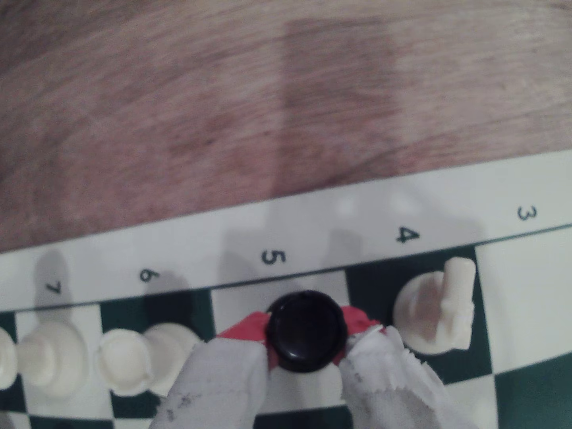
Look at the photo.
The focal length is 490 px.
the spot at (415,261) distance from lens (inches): 5.1
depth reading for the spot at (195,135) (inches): 5.9
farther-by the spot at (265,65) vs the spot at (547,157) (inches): 0.8
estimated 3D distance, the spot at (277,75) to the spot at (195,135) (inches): 1.3
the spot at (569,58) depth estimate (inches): 5.4
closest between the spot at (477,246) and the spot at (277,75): spot at (477,246)
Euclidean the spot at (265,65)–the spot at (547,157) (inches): 3.7
